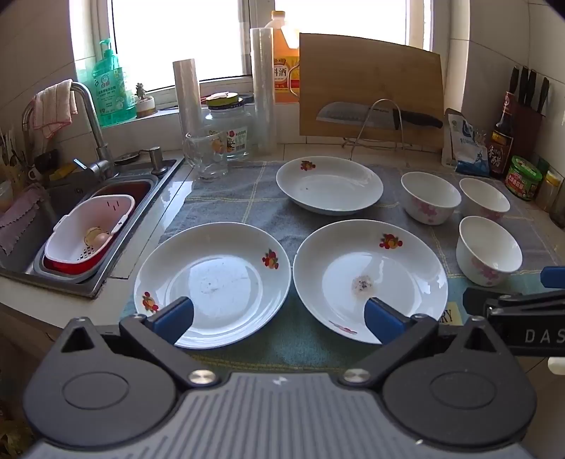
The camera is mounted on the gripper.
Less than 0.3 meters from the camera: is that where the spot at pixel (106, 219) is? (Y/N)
N
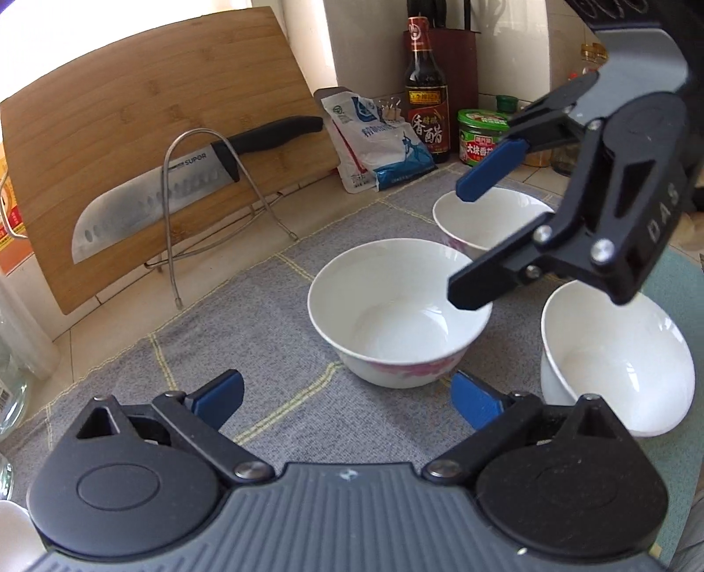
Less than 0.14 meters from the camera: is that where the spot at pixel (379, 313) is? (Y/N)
N
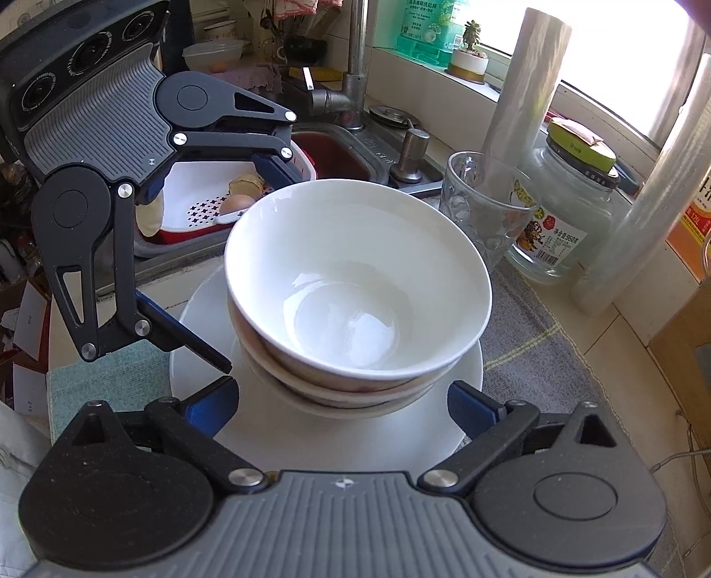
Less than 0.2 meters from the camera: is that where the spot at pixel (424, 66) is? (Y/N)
N
